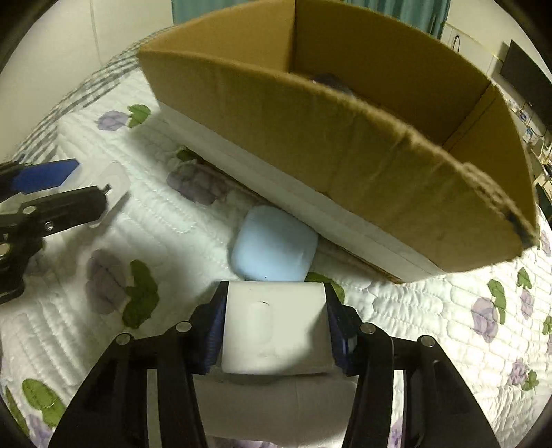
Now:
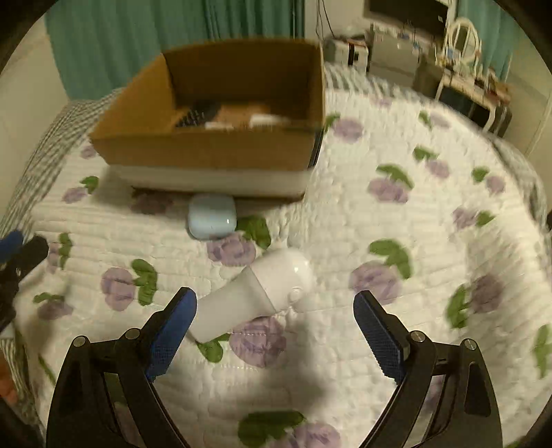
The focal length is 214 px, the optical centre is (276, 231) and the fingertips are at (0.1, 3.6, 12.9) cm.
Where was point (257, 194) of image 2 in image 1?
[356, 254]
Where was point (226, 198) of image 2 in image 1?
[309, 232]
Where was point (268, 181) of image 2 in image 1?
[388, 252]
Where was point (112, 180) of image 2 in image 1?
[164, 121]
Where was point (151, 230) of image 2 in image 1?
[177, 226]
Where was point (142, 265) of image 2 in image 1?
[142, 274]
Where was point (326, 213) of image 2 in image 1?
[423, 326]
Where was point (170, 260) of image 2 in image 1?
[179, 288]
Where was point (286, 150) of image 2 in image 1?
[460, 241]
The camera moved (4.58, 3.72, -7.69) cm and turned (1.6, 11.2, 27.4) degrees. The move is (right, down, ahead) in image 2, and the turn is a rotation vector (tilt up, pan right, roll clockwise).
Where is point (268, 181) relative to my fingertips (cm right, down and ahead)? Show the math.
In image 1: (388, 252)
Lens distortion: too large to triangulate
Depth by eye ~ 18.7 cm
Right of the camera = (x - centre x) * depth / focal length = (268 - 276) * 18.7 / 214 = -0.7 cm
Down from the camera = (y - centre y) * depth / focal length = (181 - 231) * 18.7 / 214 = -4.4 cm
From the fingertips = (right, down, depth) - fingertips = (-0.7, -4.4, 18.7) - (0.1, 3.6, 12.9) = (-0.8, -8.0, 5.8) cm
Would the fingertips close on that exact spot? no
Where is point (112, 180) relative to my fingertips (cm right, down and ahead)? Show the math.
In image 1: (164, 121)
Lens distortion: too large to triangulate
Depth by eye ~ 22.3 cm
Right of the camera ~ -22.5 cm
Down from the camera ~ -7.0 cm
From the fingertips = (right, down, depth) - fingertips = (-22.5, -7.0, 22.3) - (0.1, 3.6, 12.9) = (-22.6, -10.6, 9.4) cm
Would the fingertips close on that exact spot? no
